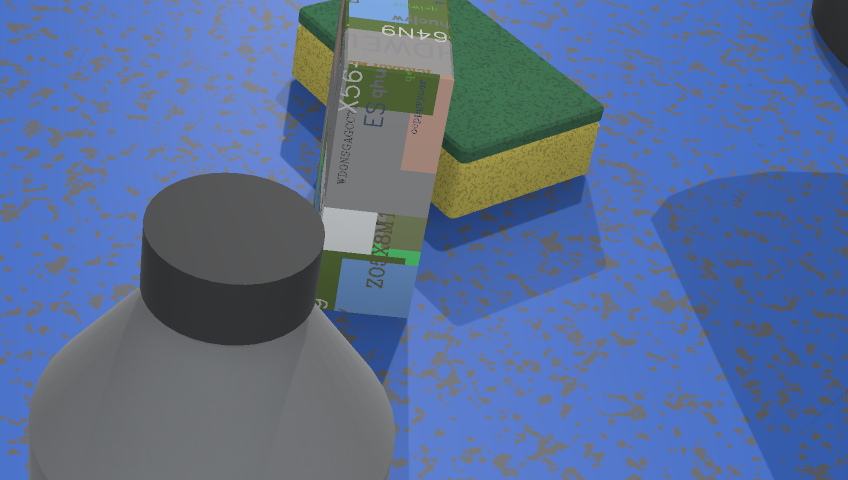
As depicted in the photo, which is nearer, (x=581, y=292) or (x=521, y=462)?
(x=521, y=462)

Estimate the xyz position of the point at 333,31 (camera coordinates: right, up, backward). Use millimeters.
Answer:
(-31, 72, -539)

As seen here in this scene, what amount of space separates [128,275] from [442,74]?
0.12 meters

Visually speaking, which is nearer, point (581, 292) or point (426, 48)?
point (426, 48)

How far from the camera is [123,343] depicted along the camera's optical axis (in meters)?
0.27

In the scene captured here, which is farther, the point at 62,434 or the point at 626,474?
the point at 626,474

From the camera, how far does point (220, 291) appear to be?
0.813ft

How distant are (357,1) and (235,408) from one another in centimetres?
20.7

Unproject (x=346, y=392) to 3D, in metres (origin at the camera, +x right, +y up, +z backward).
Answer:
(-0.014, -0.027, -0.275)

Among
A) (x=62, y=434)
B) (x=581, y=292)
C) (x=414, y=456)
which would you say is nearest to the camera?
(x=62, y=434)

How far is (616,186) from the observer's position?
0.54m

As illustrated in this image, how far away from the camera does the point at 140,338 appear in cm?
26.3

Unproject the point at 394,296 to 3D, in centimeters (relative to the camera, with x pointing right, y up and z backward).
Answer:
(-0.9, -1.7, -46.4)

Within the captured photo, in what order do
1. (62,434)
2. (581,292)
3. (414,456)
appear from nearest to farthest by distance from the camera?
(62,434)
(414,456)
(581,292)

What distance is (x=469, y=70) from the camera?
0.53 metres

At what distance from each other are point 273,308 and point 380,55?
0.18 meters

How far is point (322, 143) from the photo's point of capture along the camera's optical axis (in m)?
0.50

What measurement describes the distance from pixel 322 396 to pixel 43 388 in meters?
0.05

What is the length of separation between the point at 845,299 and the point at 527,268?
10.6cm

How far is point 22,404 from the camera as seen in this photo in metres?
0.42

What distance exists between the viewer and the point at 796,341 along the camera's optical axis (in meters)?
0.49

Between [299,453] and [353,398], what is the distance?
1.7cm

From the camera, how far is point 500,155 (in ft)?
1.67
